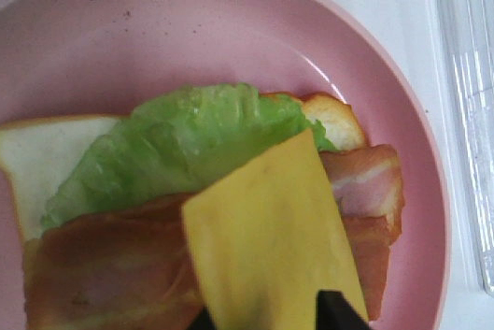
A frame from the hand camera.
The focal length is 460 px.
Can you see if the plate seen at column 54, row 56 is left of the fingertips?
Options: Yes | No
Yes
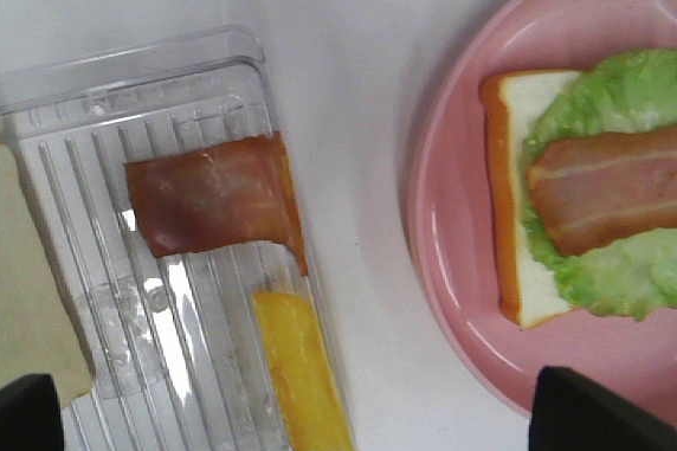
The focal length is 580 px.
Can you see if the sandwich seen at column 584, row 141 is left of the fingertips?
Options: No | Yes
No
